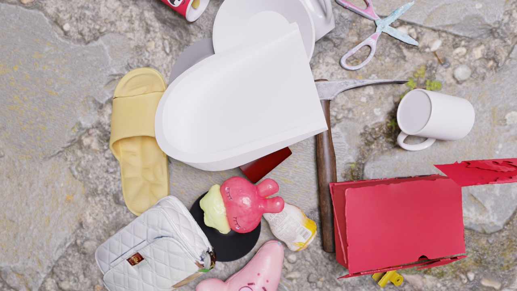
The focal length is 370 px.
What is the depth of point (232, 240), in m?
0.62
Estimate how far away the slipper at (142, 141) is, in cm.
63.7
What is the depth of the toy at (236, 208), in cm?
59.0
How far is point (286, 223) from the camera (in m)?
0.60
